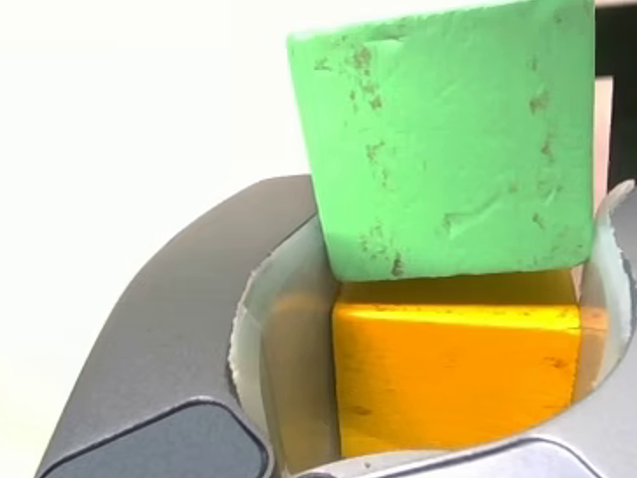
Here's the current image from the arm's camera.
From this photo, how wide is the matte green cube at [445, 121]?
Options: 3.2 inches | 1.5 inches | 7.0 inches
1.5 inches
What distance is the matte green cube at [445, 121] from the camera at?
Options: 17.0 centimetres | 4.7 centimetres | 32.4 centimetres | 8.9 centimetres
8.9 centimetres
